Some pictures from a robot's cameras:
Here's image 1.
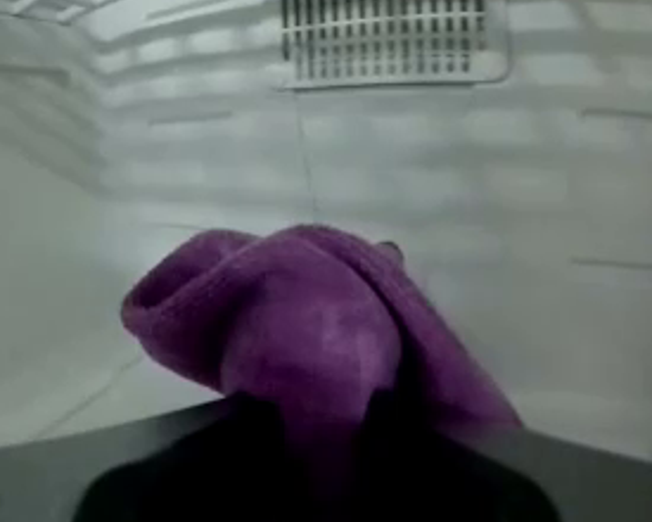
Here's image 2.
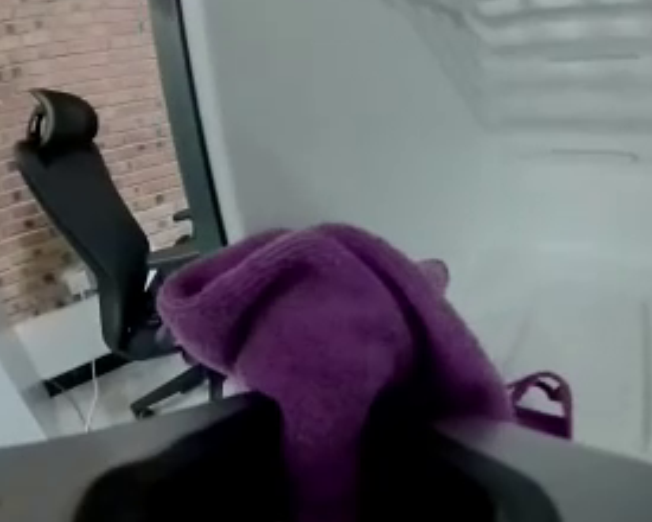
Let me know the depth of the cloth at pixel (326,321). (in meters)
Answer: 0.071 metres.
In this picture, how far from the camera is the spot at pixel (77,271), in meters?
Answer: 1.280 metres.
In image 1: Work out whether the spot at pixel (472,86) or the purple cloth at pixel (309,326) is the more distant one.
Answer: The spot at pixel (472,86).
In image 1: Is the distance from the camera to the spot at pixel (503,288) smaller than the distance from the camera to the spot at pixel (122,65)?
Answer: Yes.
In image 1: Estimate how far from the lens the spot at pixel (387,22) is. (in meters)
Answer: 0.125 metres.
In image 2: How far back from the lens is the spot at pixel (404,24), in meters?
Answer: 0.141 metres.
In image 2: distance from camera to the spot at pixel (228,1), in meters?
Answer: 0.081 metres.
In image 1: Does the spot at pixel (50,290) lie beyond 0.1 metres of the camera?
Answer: Yes.
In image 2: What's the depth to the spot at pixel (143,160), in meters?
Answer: 1.365 metres.
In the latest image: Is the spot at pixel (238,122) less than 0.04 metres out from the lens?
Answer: No.
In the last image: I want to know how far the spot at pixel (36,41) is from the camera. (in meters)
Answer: 0.959 metres.
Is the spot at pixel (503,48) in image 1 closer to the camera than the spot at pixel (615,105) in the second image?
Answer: Yes.
